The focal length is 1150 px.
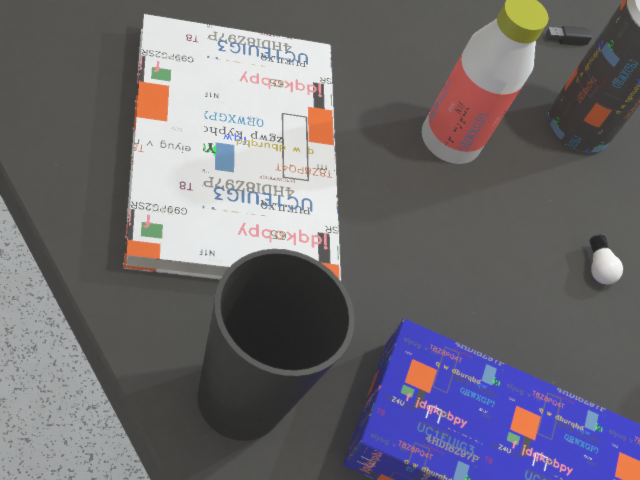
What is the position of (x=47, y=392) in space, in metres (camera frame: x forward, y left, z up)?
(1.353, 0.319, -0.179)

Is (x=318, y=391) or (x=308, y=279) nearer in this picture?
(x=308, y=279)

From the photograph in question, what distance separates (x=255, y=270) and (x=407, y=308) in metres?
0.165

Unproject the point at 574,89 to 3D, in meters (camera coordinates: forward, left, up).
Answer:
(0.840, -0.185, 0.110)

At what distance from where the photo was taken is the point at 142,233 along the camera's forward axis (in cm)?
71.4

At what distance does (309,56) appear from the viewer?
2.723 feet

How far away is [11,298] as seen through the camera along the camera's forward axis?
4.607 ft

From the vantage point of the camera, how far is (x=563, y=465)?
0.683 m

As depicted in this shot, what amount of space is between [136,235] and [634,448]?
0.331m

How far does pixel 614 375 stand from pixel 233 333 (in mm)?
271

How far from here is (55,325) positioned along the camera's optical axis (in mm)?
1401

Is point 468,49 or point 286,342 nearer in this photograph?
point 286,342

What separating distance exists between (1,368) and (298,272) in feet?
2.695

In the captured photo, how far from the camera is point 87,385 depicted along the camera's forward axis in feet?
4.497

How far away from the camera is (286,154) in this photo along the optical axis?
777 mm

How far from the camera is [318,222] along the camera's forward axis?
2.474 feet
